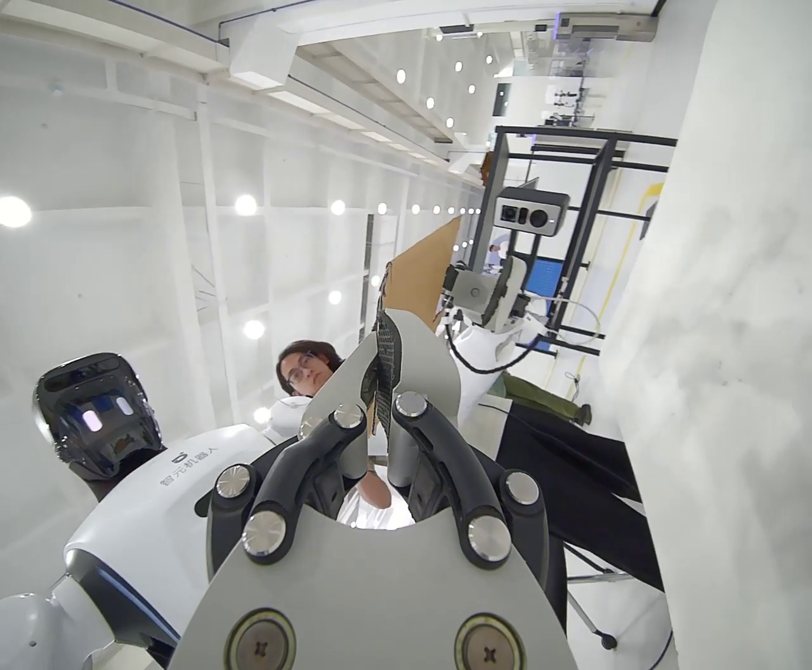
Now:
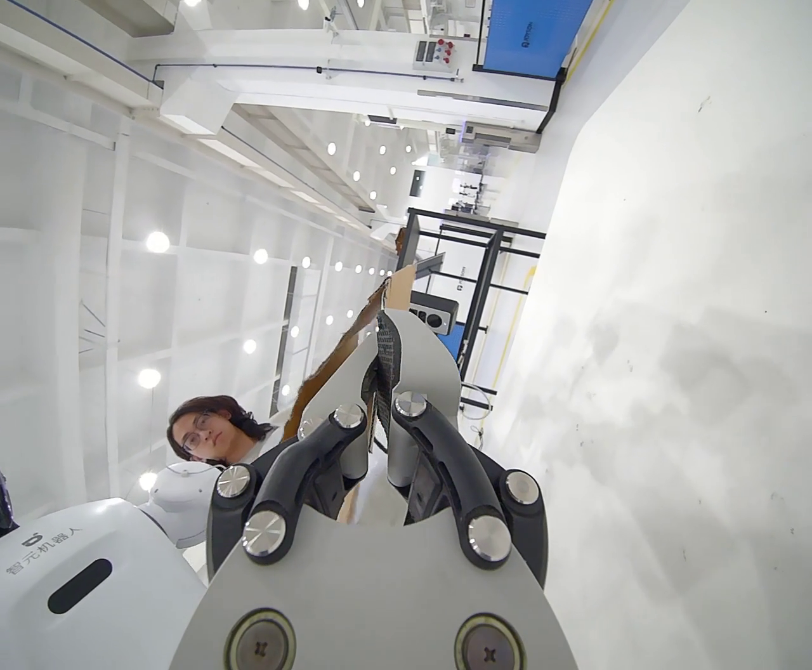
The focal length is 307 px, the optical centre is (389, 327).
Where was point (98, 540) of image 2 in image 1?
[231, 458]
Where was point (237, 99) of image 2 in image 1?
[300, 41]
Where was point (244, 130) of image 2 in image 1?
[310, 74]
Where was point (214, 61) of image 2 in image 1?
[272, 6]
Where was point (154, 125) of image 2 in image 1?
[227, 87]
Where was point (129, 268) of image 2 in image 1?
[228, 230]
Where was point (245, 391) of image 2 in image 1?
[335, 339]
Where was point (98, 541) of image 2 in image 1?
[231, 459]
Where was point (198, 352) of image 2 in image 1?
[293, 303]
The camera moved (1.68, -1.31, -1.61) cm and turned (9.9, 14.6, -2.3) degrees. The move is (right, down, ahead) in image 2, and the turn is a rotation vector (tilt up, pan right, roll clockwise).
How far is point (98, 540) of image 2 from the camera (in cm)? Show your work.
In image 1: (231, 458)
Lens distortion: too large to triangulate
Depth by eye ≈ 33.4 cm
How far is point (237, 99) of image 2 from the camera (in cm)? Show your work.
In image 1: (300, 41)
Lens distortion: too large to triangulate
Depth by eye ≈ 309.2 cm
